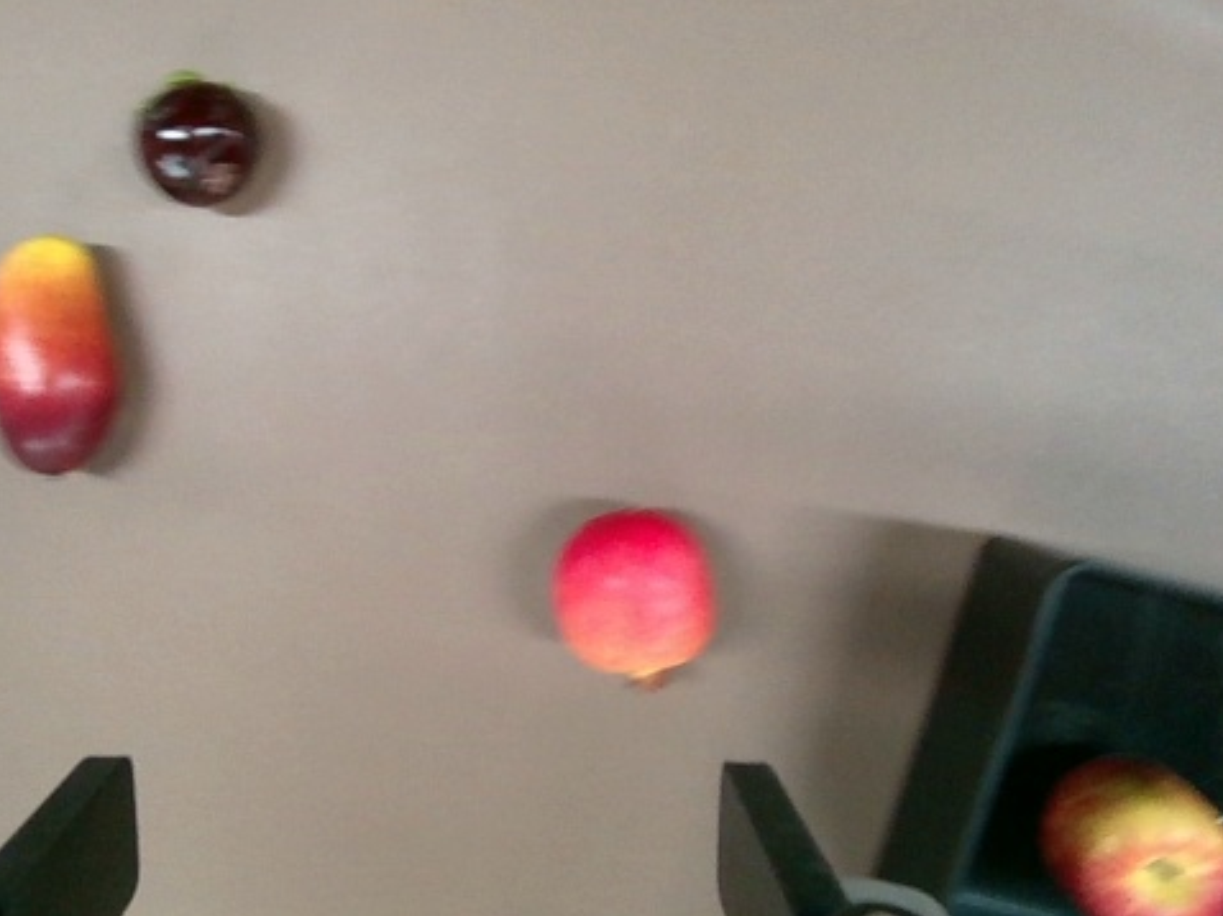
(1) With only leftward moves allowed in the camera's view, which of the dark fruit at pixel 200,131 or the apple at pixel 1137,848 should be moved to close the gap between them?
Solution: the apple
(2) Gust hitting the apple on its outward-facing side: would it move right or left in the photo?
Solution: left
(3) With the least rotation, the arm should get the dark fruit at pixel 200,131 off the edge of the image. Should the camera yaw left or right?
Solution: right
